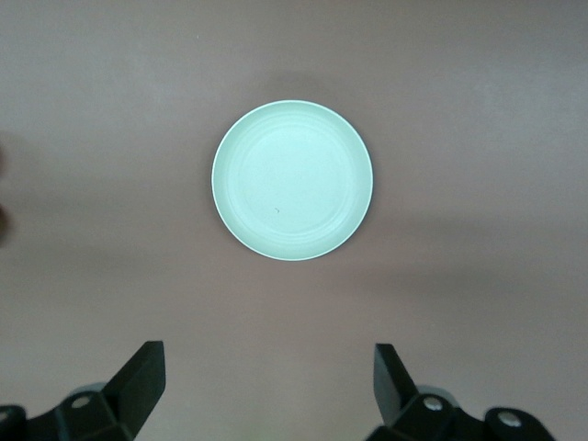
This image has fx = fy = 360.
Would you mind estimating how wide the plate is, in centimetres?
22.4 cm
